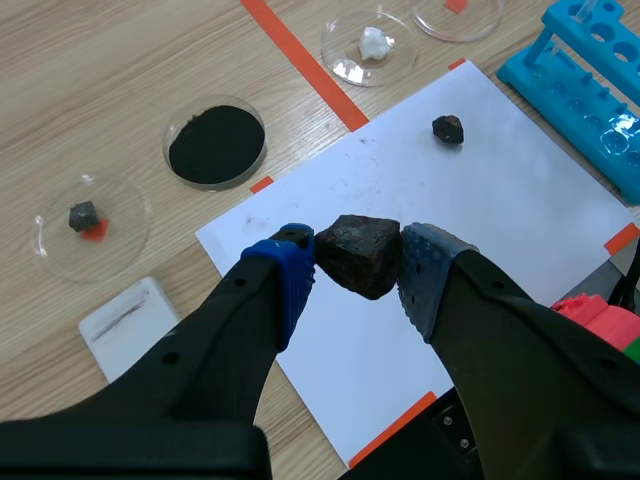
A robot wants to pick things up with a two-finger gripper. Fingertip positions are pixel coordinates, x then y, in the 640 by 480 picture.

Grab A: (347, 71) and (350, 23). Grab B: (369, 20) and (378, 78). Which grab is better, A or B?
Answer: B

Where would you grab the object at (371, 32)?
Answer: [[348, 45], [400, 51]]

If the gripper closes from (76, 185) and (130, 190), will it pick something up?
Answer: No

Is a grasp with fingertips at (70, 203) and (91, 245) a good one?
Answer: Yes

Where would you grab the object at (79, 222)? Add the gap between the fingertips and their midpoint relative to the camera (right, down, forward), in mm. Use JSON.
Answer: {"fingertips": [[67, 242], [106, 197]], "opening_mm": 47, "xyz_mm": [-192, -22, 316]}

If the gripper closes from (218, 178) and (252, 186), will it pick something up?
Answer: No

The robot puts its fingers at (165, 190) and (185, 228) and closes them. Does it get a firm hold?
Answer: No

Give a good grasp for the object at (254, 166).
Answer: [[232, 166], [237, 198]]

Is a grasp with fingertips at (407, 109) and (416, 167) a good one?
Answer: No

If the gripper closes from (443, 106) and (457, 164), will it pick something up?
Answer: Yes

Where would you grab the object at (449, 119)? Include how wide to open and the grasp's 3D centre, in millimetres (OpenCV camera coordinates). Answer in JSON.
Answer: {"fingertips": [[435, 104], [457, 166]], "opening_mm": 63, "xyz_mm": [106, -97, 339]}

